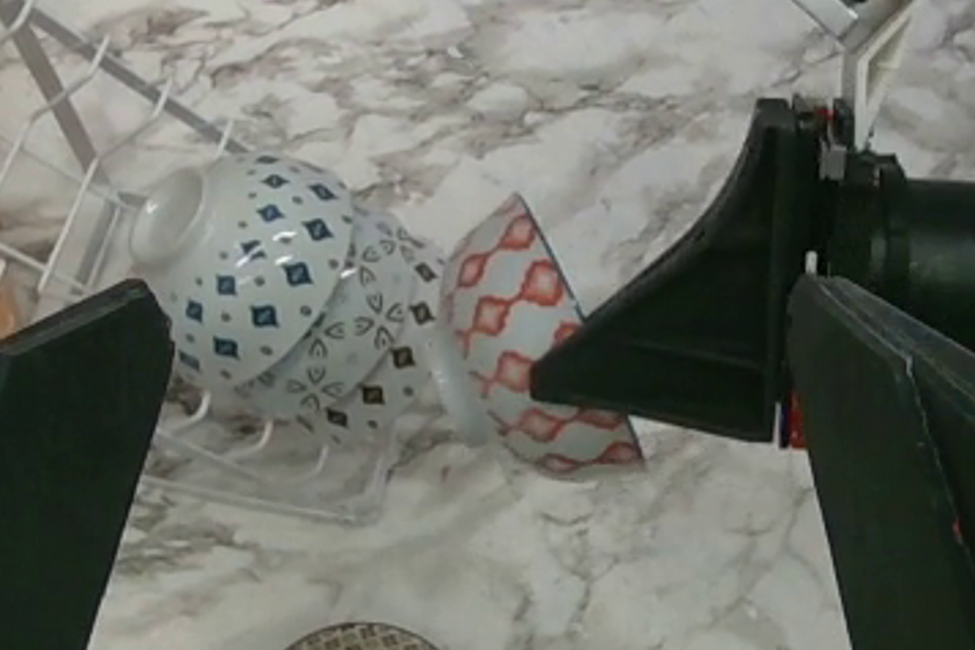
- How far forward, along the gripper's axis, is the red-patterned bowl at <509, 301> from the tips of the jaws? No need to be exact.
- 0.12 meters
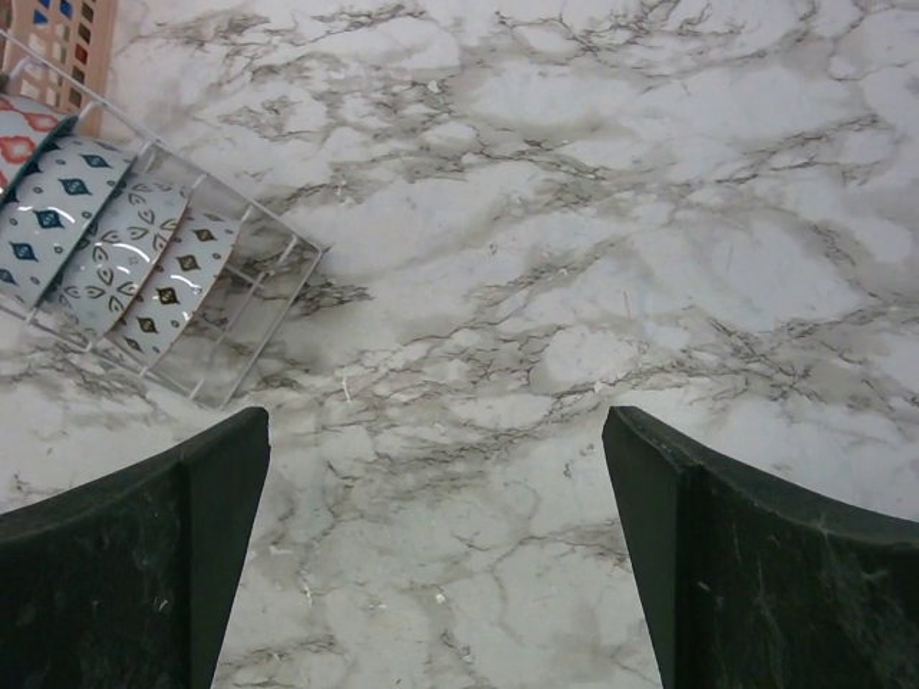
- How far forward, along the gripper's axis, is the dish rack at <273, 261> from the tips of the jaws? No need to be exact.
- 0.27 meters
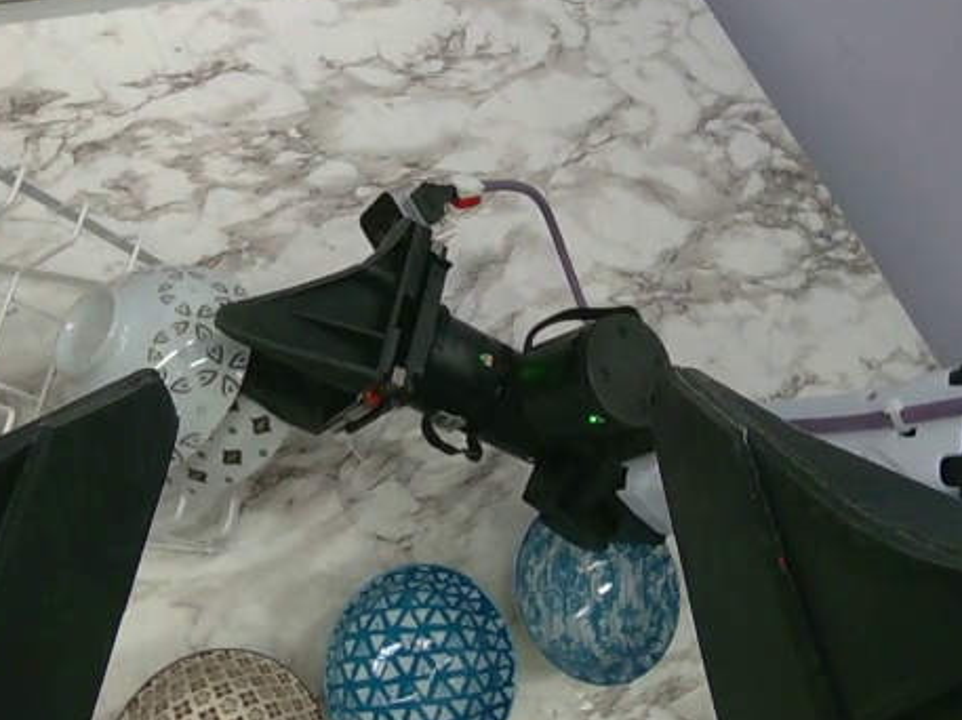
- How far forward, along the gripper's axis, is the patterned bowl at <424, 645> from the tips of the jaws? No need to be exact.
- 0.06 meters
